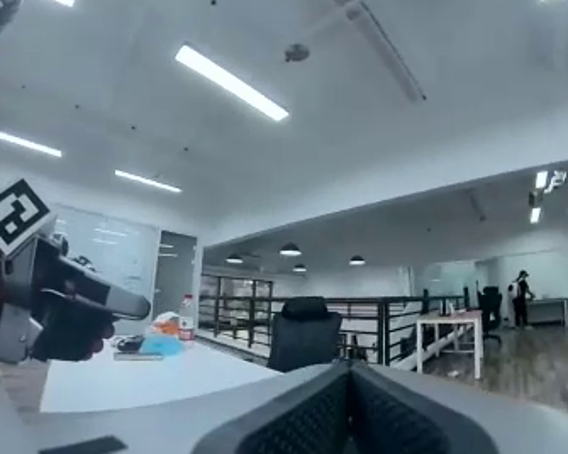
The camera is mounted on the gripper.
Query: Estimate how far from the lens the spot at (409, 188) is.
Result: Approximately 272.6 cm.
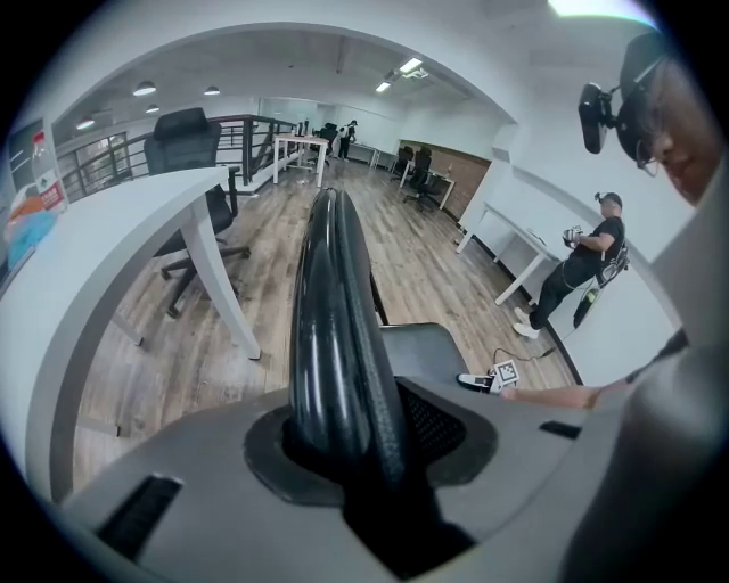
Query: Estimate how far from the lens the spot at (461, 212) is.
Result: Approximately 320.4 cm.
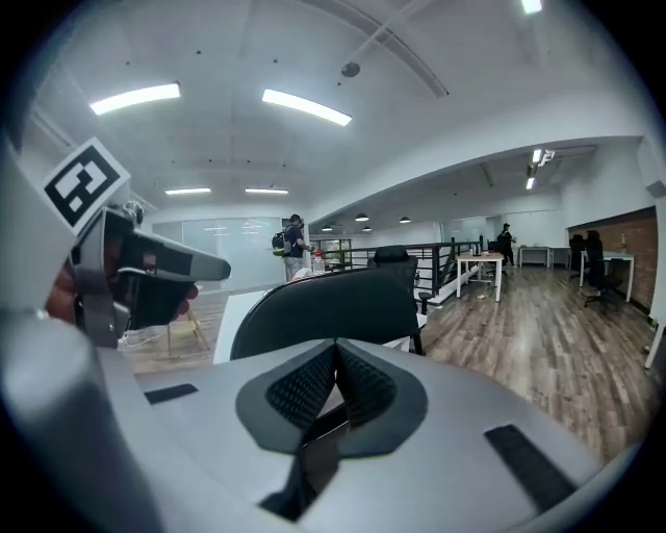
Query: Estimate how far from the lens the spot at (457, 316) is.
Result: Approximately 182.0 cm.
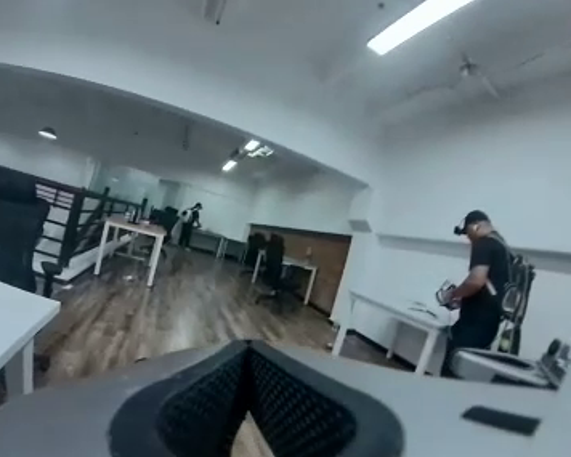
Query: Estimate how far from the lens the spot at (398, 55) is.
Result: Approximately 234.5 cm.
